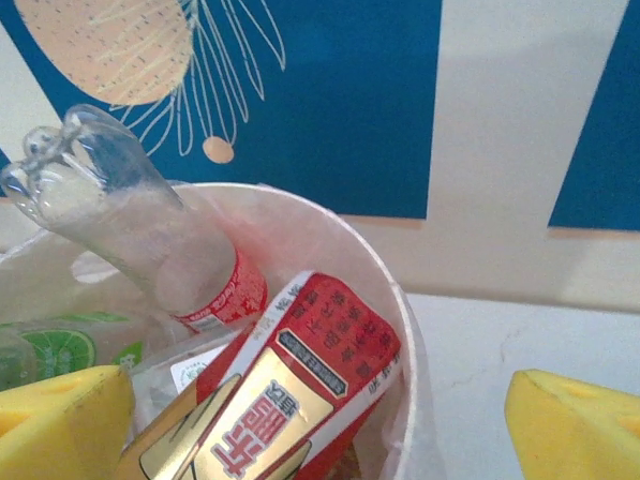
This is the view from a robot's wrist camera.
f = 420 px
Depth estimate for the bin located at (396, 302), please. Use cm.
Roughly 20 cm.
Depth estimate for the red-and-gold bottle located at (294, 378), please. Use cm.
Roughly 16 cm.
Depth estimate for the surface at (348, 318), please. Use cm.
Roughly 18 cm.
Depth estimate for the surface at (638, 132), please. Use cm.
Roughly 35 cm.
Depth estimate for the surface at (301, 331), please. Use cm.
Roughly 17 cm.
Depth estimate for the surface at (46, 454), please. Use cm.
Roughly 7 cm.
